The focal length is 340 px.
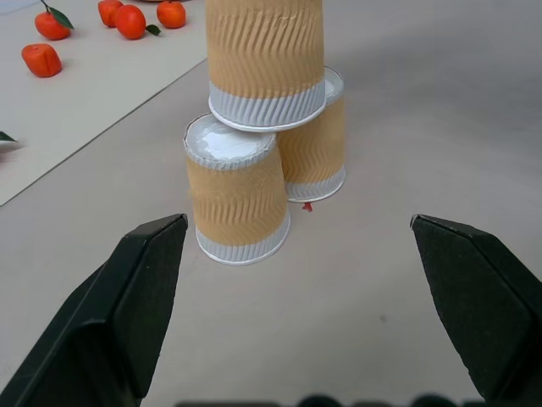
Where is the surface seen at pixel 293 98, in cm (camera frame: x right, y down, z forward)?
(1.3, -5.8, 18.6)

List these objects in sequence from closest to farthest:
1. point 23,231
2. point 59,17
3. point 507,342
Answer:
1. point 507,342
2. point 23,231
3. point 59,17

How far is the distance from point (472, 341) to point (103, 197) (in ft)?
0.92

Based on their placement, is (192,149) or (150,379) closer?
(150,379)

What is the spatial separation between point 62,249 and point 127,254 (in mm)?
221

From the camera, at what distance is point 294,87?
0.598 ft

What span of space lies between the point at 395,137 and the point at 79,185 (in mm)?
293

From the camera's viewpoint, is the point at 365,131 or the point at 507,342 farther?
the point at 365,131

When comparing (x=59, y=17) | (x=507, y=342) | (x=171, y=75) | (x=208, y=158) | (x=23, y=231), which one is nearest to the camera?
(x=507, y=342)

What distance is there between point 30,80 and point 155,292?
477mm

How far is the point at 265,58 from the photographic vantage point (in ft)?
0.55

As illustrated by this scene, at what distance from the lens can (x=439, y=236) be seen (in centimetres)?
8.9

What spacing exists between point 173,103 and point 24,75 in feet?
0.73

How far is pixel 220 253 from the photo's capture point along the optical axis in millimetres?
232

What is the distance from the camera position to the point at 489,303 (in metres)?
0.07

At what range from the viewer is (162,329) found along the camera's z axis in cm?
8.0

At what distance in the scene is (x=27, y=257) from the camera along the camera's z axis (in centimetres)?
24.7

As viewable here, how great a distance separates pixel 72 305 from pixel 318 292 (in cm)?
17.8

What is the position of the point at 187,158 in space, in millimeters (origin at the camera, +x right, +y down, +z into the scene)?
(-49, -27, 198)

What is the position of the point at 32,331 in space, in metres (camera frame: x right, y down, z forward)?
(-0.150, 0.081, 0.210)

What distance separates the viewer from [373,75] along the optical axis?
39.4 centimetres

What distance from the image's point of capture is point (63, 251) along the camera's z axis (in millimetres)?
249
